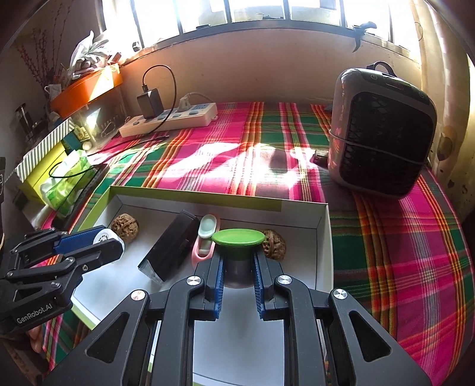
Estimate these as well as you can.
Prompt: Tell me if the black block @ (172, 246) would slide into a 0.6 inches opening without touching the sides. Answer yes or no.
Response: No.

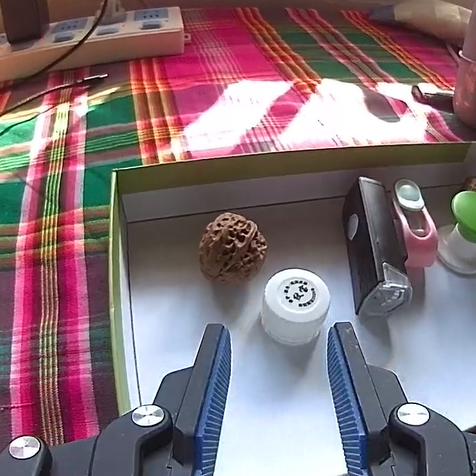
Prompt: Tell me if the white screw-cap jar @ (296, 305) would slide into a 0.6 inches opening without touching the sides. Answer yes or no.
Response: No.

